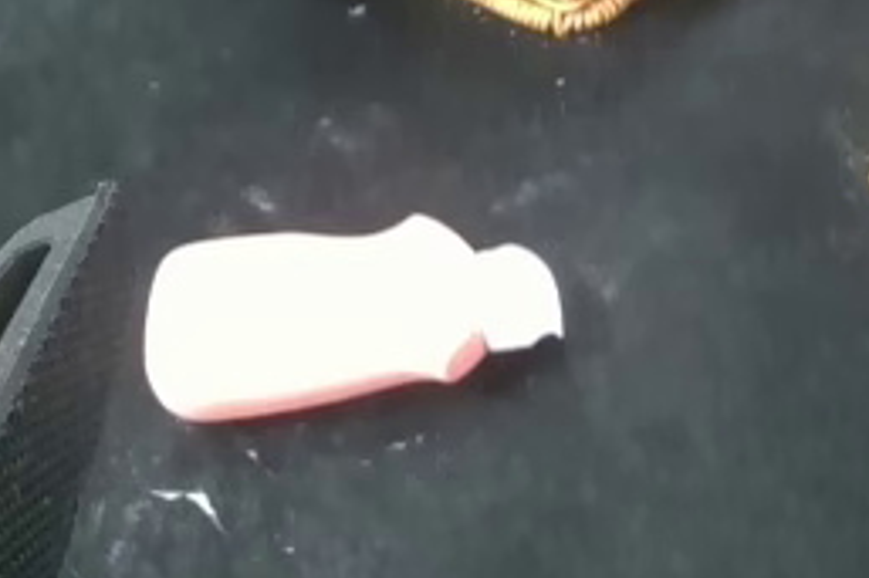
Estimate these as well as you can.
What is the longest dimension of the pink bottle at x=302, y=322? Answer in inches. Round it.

5

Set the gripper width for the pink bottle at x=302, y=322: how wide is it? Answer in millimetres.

47

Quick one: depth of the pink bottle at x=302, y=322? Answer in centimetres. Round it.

31

